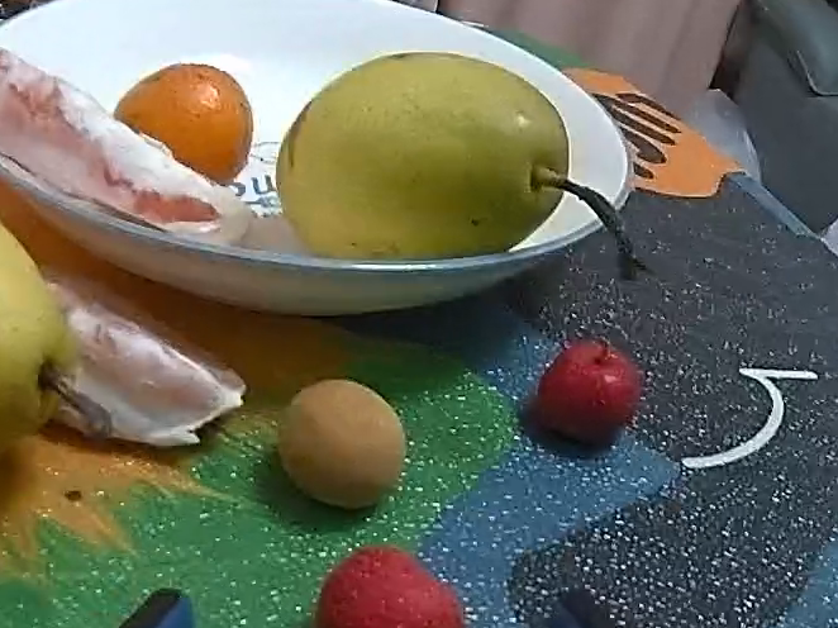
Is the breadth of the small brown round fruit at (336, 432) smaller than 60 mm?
yes
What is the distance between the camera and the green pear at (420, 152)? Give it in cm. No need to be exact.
Close to 21 cm.
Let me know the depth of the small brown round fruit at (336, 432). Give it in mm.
Approximately 189 mm.
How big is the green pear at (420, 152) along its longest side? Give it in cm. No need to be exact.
About 7 cm.
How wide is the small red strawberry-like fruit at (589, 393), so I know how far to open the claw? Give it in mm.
Looks like 24 mm.
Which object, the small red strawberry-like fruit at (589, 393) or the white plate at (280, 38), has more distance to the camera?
That's the white plate.
